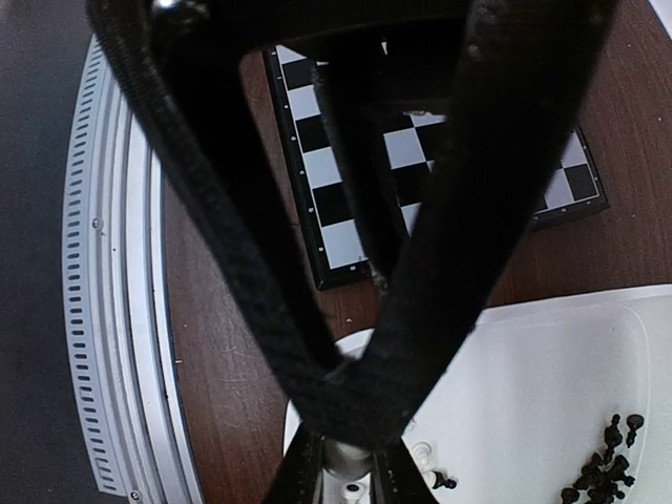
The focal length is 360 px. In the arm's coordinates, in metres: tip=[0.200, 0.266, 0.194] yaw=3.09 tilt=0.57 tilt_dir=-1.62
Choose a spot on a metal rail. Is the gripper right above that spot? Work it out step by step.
Metal rail: at (116, 316)
Going straight down, the gripper lands at: (347, 439)
Error right in the picture ≈ -0.213 m
Error up in the picture ≈ 0.026 m
Picture right, in the arm's axes = (cos(yaw), sin(yaw)) = (cos(3.09), sin(3.09)) = (-0.999, 0.052)
Picture up, in the arm's axes = (-sin(yaw), cos(yaw)) = (-0.052, -0.999)
Move = error right * picture right + error up * picture up = -0.213 * (-0.999, 0.052) + 0.026 * (-0.052, -0.999) = (0.211, -0.037) m
Target = tip + move = (0.200, 0.266) + (0.211, -0.037) = (0.411, 0.229) m
Distance to move = sqrt(0.211^2 + (-0.037)^2) = 0.214 m
Lined up (within 0.02 m)? 0.214 >= 0.02, so no
